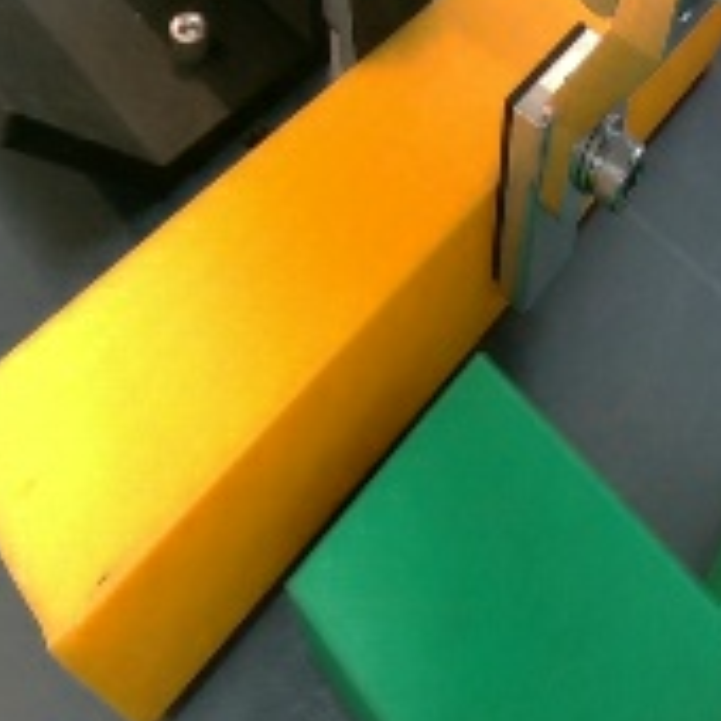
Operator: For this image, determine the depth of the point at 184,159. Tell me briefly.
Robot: It's about 0.172 meters away.
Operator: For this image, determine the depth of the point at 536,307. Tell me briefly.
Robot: It's about 0.157 meters away.
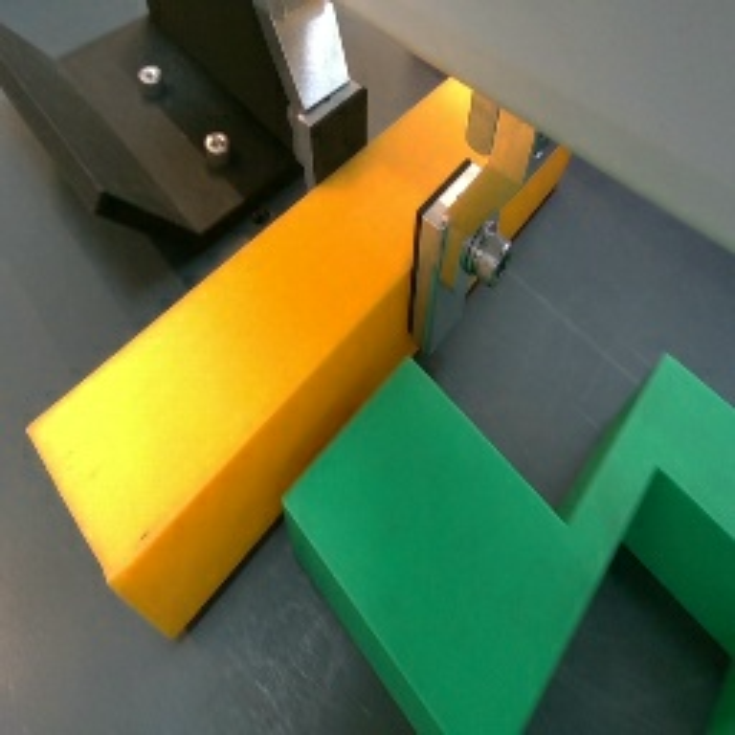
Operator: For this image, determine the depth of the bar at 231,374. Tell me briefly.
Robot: It's about 0.104 meters away.
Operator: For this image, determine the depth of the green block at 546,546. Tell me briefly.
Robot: It's about 0.101 meters away.
